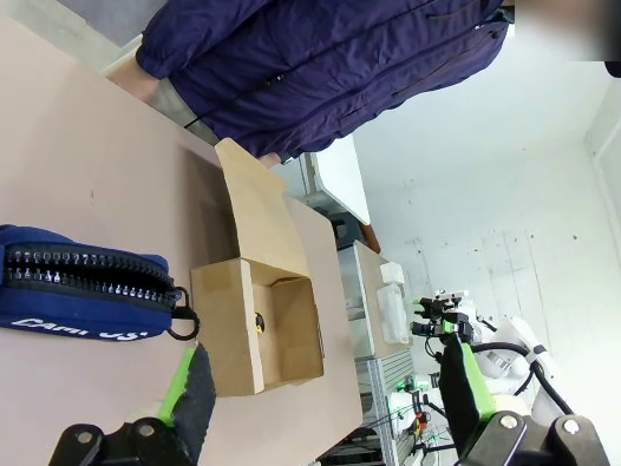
So how far is the spot at pixel x=478, y=288 from the spot at pixel x=2, y=225? (Unit: meters)
Answer: About 3.42 metres apart.
Estimate the distance that separates the spot at pixel x=267, y=376 and the spot at pixel x=406, y=139. (Unit: meters)
Answer: Approximately 2.37 metres.
between the spot at pixel x=478, y=288 and the spot at pixel x=224, y=196 which is further from camera
Answer: I'd go with the spot at pixel x=478, y=288.
Looking at this photo, is the spot at pixel x=2, y=225 or the spot at pixel x=406, y=139 farther from where the picture was taken?
Answer: The spot at pixel x=406, y=139, it's more distant.
Work out how far the spot at pixel x=267, y=376 is from the camera's viewpoint. (Unit: meters)
Answer: About 0.71 metres from the camera.
The spot at pixel x=588, y=94 further away than the spot at pixel x=121, y=17?
Answer: Yes.
